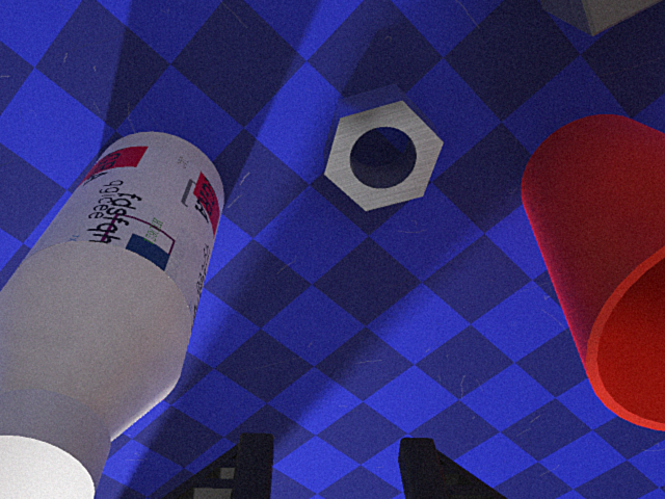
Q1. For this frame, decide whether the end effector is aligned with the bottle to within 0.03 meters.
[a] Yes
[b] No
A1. [b]

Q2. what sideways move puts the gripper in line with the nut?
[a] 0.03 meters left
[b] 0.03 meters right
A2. [b]

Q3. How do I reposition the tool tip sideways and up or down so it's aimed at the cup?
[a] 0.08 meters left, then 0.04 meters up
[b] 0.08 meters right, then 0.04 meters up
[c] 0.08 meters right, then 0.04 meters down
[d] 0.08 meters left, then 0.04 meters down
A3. [b]

